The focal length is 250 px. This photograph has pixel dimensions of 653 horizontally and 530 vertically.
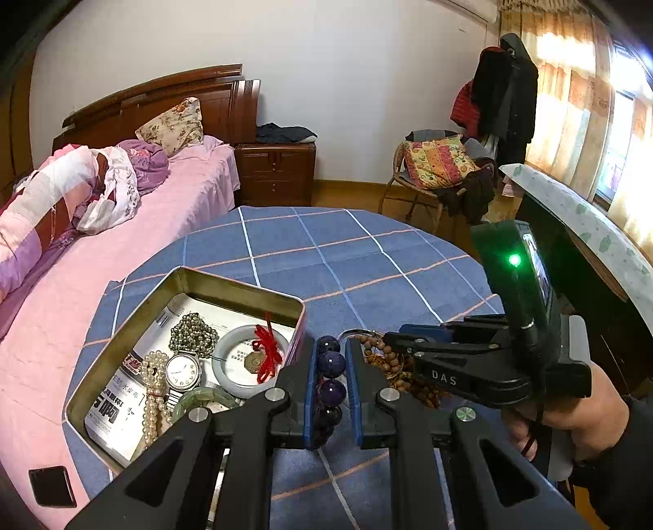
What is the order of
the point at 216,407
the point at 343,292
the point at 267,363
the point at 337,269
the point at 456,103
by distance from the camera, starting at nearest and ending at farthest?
the point at 216,407 → the point at 267,363 → the point at 343,292 → the point at 337,269 → the point at 456,103

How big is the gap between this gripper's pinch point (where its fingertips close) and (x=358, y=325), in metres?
0.135

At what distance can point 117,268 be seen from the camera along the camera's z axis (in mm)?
471

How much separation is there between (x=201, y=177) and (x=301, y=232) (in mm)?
905

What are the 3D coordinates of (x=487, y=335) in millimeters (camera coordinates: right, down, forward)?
(128, 44, 171)

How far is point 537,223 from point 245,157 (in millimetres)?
1689

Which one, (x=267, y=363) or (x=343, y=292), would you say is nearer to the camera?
(x=267, y=363)

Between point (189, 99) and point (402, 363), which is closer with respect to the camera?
point (402, 363)

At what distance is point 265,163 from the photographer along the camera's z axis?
57.85 inches

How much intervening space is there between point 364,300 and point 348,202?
1733mm

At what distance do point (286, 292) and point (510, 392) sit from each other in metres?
0.239

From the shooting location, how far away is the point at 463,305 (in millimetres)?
293

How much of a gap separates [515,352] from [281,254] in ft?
0.938

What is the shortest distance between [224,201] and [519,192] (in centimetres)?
147.5

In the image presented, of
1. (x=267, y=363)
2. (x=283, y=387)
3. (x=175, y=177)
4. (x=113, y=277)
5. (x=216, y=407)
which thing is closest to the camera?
(x=283, y=387)

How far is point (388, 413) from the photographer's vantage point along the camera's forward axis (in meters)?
0.070

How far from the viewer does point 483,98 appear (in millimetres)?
1174

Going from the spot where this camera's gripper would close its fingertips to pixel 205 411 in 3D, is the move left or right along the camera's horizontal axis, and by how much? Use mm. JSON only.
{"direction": "left", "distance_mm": 38}

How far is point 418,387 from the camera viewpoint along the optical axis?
0.643 ft

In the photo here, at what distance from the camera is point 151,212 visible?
2.290 ft

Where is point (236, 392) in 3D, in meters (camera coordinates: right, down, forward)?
(-0.073, 0.088, 0.175)

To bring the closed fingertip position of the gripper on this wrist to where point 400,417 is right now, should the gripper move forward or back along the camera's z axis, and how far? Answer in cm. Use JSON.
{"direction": "back", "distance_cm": 6.6}

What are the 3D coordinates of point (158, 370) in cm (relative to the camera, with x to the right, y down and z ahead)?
(-14.7, 7.7, 17.0)

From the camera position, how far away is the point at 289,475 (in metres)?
0.143

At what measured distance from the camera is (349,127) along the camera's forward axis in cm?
174.5

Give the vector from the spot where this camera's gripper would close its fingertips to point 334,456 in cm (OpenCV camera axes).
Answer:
(0.5, 9.9, 2.8)

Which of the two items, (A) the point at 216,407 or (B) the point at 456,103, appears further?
(B) the point at 456,103
